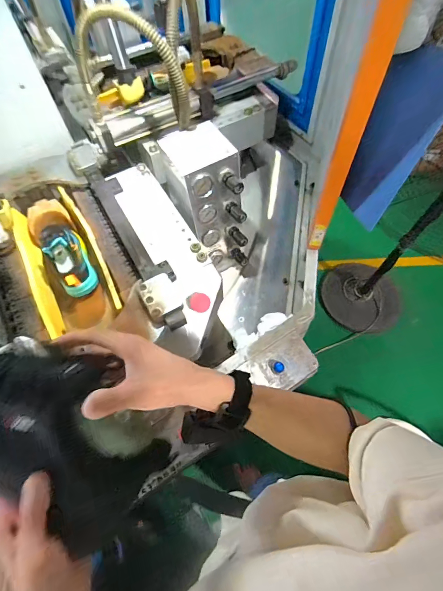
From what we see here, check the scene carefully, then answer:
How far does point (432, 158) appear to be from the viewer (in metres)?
0.858

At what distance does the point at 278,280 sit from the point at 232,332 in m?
0.202

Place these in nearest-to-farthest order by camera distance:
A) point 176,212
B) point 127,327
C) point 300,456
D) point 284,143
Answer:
point 300,456
point 127,327
point 176,212
point 284,143

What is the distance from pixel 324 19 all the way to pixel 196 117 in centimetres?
41.9

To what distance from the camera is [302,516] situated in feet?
1.110

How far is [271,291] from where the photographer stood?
35.65 inches

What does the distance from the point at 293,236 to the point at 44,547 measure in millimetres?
882

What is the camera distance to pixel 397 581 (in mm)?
203

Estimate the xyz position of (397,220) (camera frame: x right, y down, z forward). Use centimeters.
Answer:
(59.2, -25.2, 109.0)

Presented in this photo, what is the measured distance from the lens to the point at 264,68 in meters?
0.924

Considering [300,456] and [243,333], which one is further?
[243,333]

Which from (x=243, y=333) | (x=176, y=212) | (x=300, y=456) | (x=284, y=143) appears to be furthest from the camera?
(x=284, y=143)

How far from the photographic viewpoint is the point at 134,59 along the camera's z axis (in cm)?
83.3

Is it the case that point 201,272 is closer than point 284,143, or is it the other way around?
point 201,272

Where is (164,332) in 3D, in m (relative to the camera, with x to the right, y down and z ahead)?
(-0.103, 0.067, 0.585)

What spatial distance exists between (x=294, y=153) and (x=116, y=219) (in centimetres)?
77.6

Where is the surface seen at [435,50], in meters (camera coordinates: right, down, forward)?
(0.373, -0.427, 0.566)

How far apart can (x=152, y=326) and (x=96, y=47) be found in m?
1.153

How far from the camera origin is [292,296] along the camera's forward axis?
881 millimetres

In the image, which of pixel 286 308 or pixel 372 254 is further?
pixel 372 254

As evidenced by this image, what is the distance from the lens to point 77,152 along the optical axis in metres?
0.783

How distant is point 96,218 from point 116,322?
278mm

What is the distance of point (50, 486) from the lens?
0.296 m
